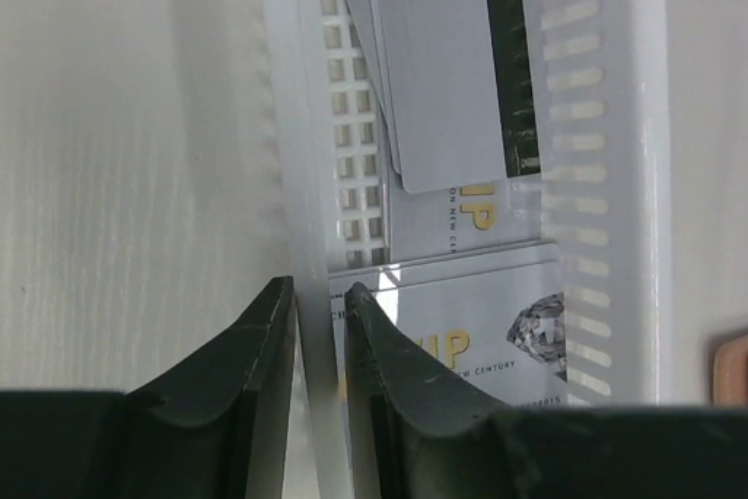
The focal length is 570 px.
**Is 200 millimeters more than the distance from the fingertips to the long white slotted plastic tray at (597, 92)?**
yes

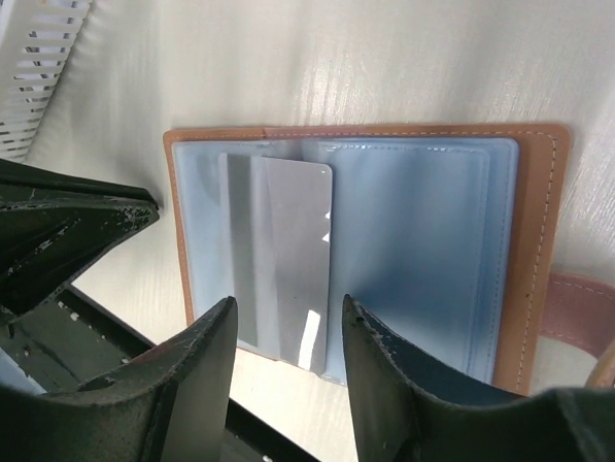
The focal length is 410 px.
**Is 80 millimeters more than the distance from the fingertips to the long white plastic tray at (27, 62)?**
no

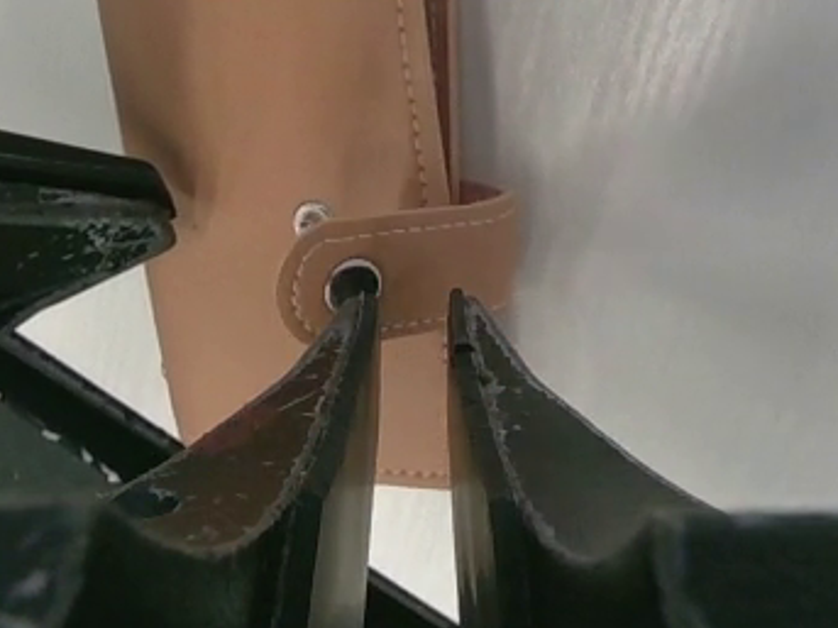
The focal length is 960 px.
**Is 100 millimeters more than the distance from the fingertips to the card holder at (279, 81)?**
yes

